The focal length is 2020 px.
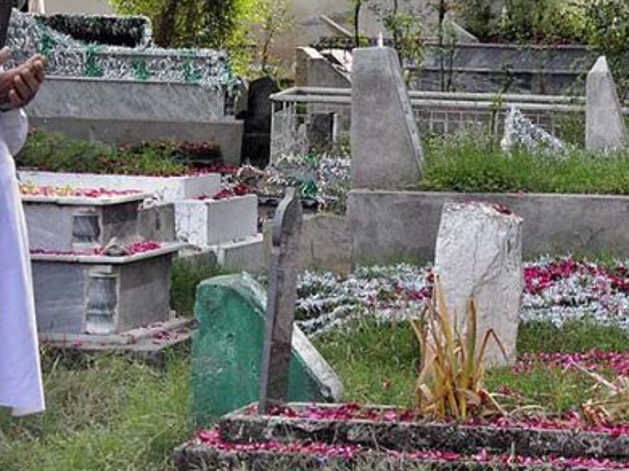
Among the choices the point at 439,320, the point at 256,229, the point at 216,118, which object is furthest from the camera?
the point at 216,118

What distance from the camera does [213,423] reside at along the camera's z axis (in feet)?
25.2

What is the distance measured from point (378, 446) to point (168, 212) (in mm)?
4450

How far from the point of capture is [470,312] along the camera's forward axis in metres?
7.09

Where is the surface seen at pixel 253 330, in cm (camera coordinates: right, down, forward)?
(-24, 37, 778)

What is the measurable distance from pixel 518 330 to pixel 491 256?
1.03 meters

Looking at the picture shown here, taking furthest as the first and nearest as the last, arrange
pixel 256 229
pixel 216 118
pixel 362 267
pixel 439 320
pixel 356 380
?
pixel 216 118, pixel 256 229, pixel 362 267, pixel 356 380, pixel 439 320

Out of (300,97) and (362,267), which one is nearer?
(362,267)

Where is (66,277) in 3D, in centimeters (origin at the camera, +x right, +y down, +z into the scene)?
(-121, 20, 981)

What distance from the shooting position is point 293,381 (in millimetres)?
7726

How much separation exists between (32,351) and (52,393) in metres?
2.10

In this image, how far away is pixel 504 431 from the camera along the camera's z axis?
6.69 metres

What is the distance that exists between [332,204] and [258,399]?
5202 millimetres

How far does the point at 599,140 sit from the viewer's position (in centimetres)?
1338

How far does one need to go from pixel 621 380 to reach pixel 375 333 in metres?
2.66

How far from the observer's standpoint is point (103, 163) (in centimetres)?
1268

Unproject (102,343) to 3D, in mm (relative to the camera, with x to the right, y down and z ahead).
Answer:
(-1011, 514, 9586)

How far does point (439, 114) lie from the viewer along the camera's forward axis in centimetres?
1492

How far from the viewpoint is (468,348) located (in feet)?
22.8

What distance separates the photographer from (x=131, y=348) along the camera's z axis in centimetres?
951

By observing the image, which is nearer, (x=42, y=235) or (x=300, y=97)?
(x=42, y=235)

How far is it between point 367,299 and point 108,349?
1.70 metres
